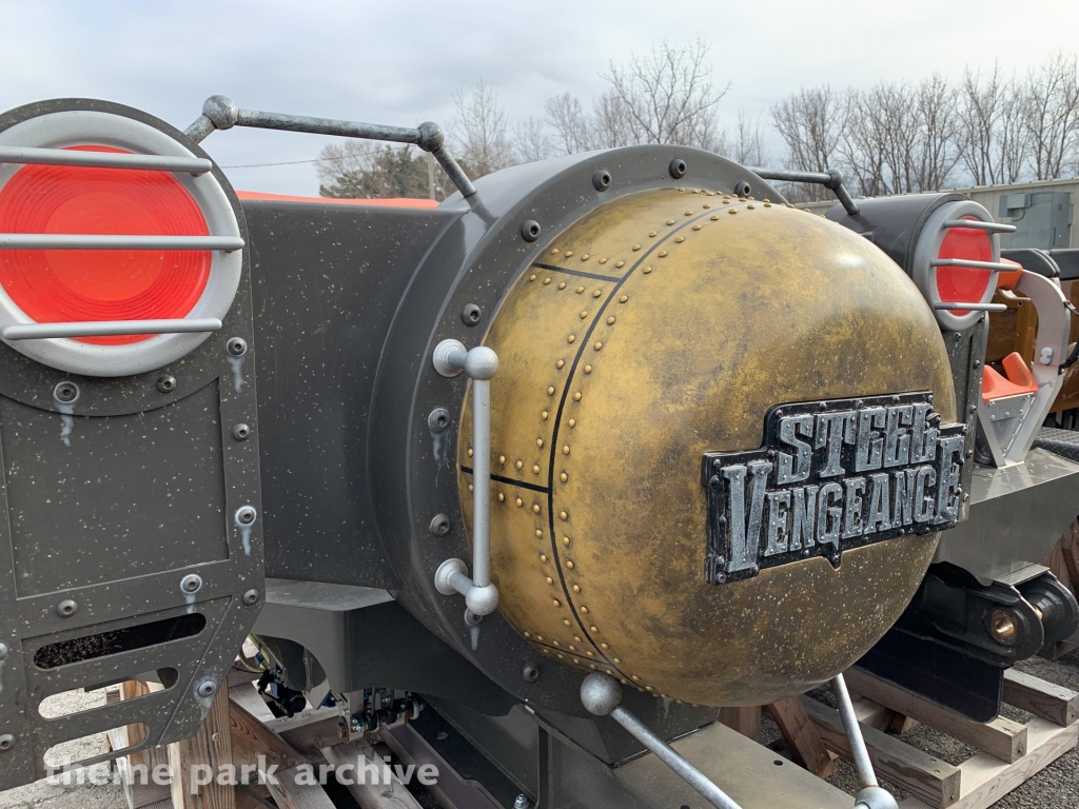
Depth estimate for the steel vengeance logo plaque at (x=832, y=484), please. Answer in m. Leave out the unit.
1.55
I need the length of the red light lens at (x=963, y=275). Answer in m. Leave out the unit.
0.17
Could you estimate how far the black metal body panel at (x=325, y=375) is from the camera (m)? Leave out the unit.
1.66
How far apart are the silver metal railing at (x=328, y=126) and the red light lens at (x=963, y=275) in real space, point to point (m)? Leave out the unit.
1.13
